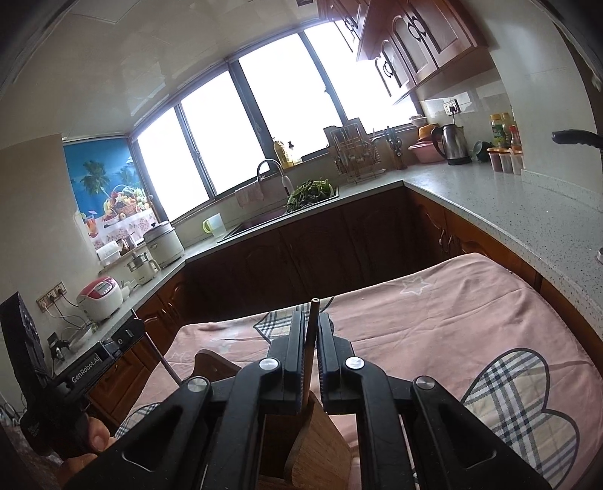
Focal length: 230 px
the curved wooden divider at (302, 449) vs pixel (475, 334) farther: Pixel (475, 334)
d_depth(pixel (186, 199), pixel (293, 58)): 0.639 metres
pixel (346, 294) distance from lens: 0.478 metres
